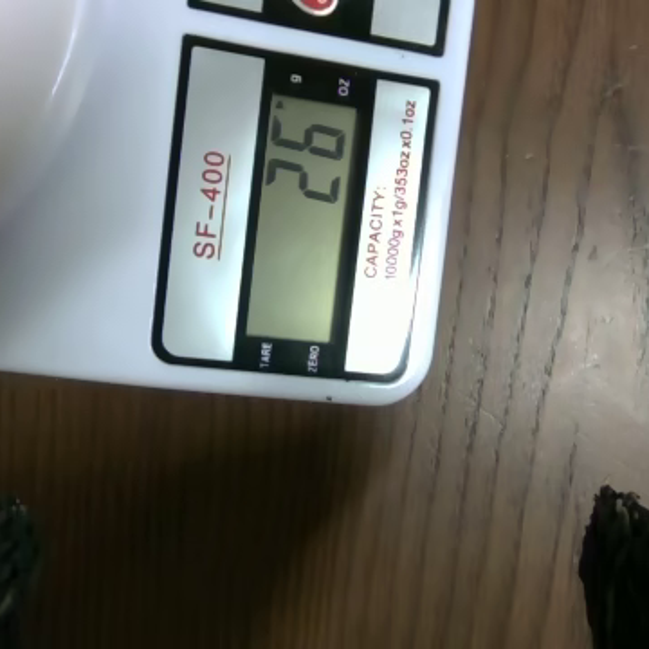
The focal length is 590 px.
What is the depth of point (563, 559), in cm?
15.4
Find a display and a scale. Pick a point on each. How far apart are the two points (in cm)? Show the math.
Display: pixel (309, 125), depth ~ 12.7 cm
Scale: pixel (210, 260), depth ~ 12.5 cm
Difference in the image plane ~ 3.6 cm
Depth difference = 12.7 - 12.5 = 0.2 cm
Straight-line distance = sqrt(difference in the image plane**2 + depth difference**2) = sqrt(3.6**2 + 0.2**2) = 3.6 cm
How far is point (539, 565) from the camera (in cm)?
15.4
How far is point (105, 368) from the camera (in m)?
0.123
